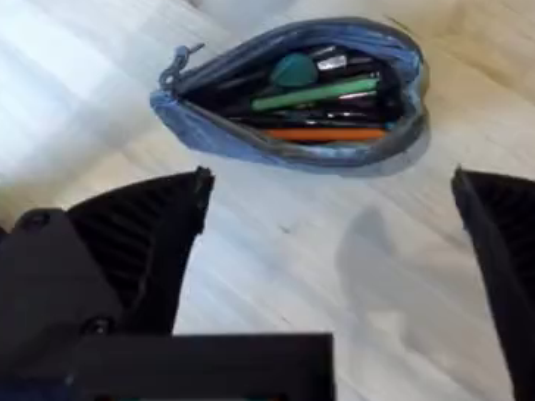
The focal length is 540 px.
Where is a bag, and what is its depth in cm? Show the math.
Location: (207, 131)
Edges: (153, 92), (421, 92)
Span in pixels = 421 − 153 = 268 px
Actual span ≈ 21.8 cm
Distance = focal length × actual span ÷ span in pixels = 540 × 21.8 ÷ 268 = 43.9 cm
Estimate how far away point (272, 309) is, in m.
0.480
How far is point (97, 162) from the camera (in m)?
0.531
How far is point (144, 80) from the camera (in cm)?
53.2
